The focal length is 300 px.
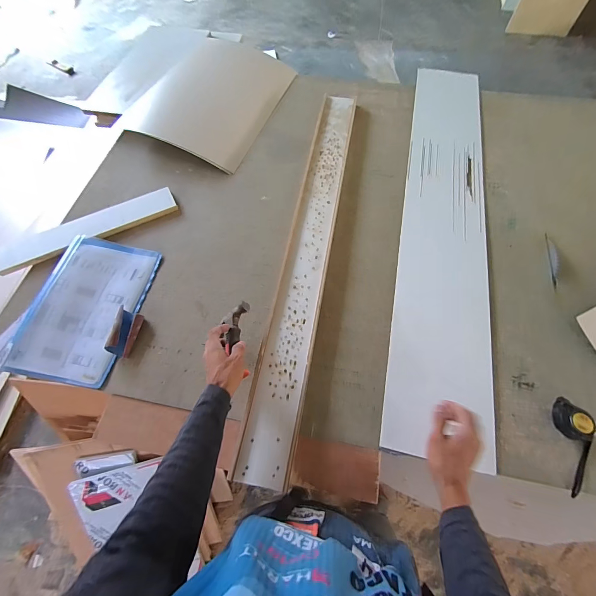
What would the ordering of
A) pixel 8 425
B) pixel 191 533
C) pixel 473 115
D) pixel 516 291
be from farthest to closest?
1. pixel 8 425
2. pixel 473 115
3. pixel 516 291
4. pixel 191 533

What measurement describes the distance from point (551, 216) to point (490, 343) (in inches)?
16.35

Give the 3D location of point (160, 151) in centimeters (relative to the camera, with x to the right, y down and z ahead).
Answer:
(-41.6, -44.5, 92.4)

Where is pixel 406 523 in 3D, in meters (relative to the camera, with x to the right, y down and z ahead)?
(0.405, 0.839, 1.131)

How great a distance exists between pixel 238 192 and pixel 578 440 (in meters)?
0.952

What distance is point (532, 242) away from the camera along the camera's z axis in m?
0.777

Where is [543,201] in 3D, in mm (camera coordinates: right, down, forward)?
(663, -260, 820)

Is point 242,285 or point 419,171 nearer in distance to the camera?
point 242,285

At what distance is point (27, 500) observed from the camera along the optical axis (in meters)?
1.195

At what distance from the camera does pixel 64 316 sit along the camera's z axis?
0.693 metres

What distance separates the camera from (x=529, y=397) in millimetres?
620

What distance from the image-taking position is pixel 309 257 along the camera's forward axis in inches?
29.98

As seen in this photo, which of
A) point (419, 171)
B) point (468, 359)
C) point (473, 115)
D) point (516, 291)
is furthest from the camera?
point (473, 115)

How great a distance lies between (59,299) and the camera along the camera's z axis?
27.77 inches

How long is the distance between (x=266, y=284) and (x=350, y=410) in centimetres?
35.7

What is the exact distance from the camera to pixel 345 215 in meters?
0.838

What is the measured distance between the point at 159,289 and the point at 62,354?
0.240 meters

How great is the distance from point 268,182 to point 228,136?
0.717 ft

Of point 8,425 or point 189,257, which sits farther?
point 8,425

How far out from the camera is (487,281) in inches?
28.75

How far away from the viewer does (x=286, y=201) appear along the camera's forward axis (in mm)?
872

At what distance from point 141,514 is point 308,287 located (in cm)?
50.7
